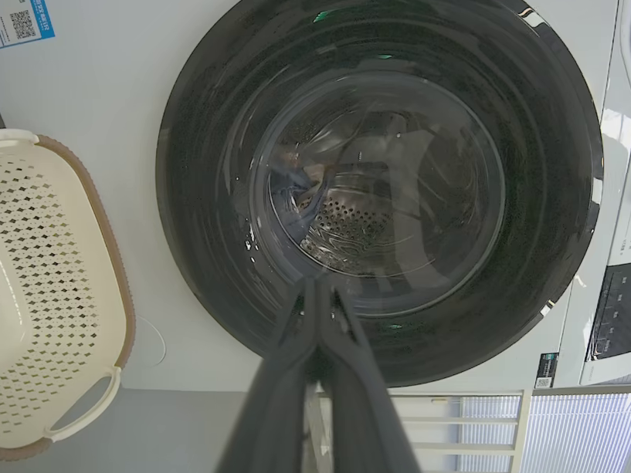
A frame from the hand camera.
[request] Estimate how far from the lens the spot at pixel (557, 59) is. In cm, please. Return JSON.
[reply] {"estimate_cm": 32.2}
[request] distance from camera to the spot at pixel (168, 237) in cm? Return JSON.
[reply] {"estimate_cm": 43.1}
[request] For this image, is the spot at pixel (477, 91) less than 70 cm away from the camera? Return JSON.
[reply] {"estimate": true}
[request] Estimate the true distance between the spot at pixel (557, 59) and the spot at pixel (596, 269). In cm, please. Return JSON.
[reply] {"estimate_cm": 25.0}
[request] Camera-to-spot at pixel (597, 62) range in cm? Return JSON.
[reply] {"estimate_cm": 32.7}
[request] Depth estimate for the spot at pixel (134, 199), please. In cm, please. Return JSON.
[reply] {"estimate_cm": 46.0}
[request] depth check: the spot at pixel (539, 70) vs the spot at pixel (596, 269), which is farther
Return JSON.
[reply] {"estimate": "spot at pixel (596, 269)"}
